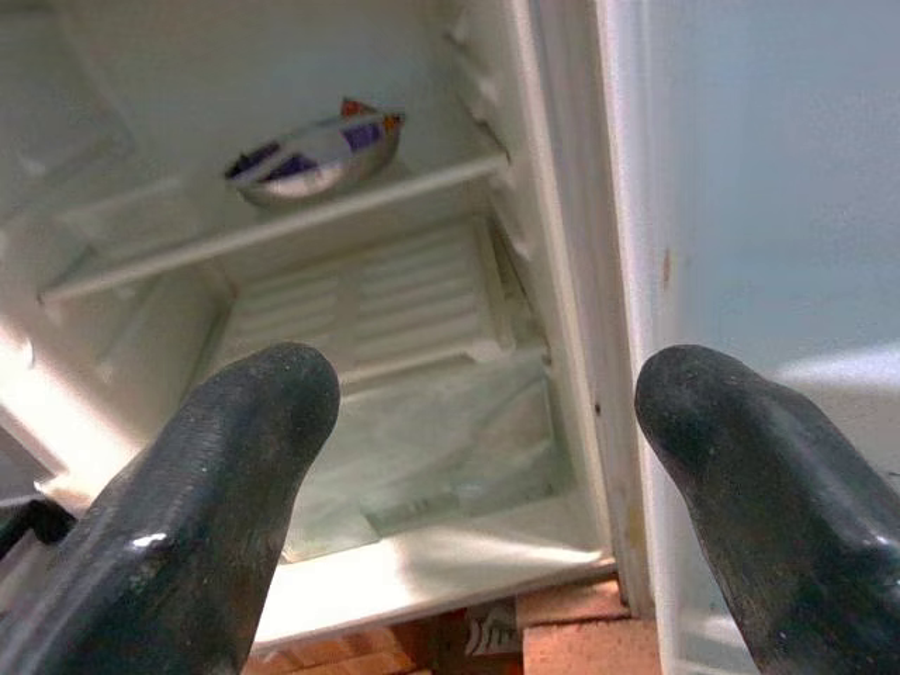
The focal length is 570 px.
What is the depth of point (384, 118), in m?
0.488
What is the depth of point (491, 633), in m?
0.789
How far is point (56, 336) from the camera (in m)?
0.453
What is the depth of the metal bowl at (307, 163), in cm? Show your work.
True size: about 14.9 cm
Opposite edges: (244, 197), (402, 114)
Apparent size = sqrt((402 - 244)^2 + (197 - 114)^2) = 178 px
Distance = focal length * true size / apparent size = 570 * 14.9 / 178 = 47.7 cm
